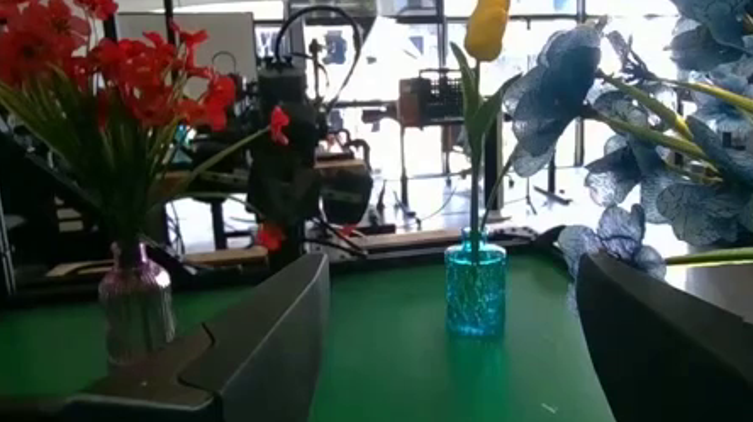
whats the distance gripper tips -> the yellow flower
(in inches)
The gap is 14.7 inches.
